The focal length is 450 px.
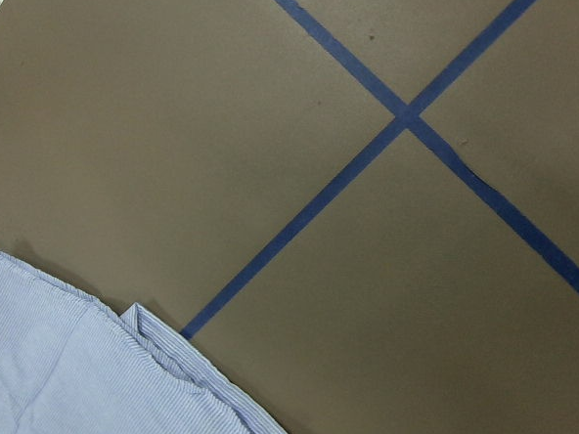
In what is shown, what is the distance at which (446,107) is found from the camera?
0.281 m

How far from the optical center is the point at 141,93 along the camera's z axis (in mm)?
378

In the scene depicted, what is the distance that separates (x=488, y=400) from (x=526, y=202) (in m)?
0.114

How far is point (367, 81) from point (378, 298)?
5.64 inches

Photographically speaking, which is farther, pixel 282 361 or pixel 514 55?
pixel 282 361

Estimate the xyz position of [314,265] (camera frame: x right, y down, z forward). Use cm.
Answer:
(1.7, 3.3, 30.4)

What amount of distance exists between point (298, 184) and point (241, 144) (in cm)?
5.6

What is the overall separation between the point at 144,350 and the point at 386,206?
0.698 feet

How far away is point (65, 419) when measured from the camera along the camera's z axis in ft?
1.243

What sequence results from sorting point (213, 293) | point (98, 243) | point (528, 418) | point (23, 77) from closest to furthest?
point (528, 418)
point (213, 293)
point (98, 243)
point (23, 77)

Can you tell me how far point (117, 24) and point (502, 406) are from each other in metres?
0.413

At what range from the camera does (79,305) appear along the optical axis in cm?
38.3

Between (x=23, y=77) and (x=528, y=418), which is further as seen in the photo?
(x=23, y=77)

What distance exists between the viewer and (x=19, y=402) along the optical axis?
1.319ft

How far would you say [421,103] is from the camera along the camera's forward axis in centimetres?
28.7

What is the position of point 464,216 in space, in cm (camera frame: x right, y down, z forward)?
(10.4, 0.0, 27.1)

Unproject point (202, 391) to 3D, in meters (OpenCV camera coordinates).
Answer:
(-0.060, 0.122, 0.315)

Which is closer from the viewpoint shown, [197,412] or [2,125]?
[197,412]

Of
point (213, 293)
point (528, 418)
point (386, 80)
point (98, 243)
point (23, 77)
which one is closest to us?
point (528, 418)

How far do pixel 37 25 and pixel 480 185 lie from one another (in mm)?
436

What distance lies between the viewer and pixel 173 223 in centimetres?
35.2

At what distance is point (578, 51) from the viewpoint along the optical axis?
255mm

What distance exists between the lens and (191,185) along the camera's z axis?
1.144 ft
